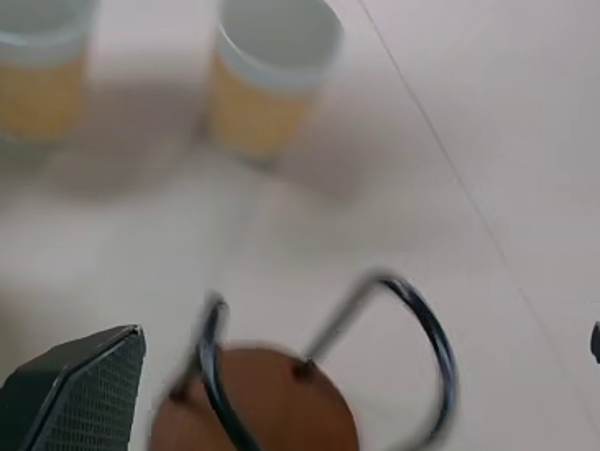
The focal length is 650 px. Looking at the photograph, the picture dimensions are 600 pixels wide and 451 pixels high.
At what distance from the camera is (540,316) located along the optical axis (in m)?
0.384

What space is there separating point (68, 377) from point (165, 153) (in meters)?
0.310

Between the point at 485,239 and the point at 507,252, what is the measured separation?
16mm

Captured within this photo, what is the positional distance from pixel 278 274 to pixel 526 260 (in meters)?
0.162

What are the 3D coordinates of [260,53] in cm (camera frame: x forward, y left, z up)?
(37.4, 2.2, 9.6)

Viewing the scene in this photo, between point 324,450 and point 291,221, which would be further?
point 291,221

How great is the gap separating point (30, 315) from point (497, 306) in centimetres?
25.5

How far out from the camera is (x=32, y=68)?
299mm

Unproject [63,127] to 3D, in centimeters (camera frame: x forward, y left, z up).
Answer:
(35.1, 12.7, 5.2)

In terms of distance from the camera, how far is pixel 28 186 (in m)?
0.340

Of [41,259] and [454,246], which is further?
[454,246]

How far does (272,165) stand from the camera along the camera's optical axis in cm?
39.3

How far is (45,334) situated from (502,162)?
1.018 feet

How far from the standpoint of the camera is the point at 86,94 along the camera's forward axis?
0.381 m

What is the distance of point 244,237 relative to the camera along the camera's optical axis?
36.2cm

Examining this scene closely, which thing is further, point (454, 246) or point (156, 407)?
point (454, 246)

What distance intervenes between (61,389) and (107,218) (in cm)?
28.2

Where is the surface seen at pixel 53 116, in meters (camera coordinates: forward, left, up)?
(0.335, 0.126, 0.055)

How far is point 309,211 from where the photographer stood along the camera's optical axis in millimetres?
383

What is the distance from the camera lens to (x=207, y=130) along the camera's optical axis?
39.2 centimetres

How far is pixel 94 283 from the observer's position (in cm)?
32.2
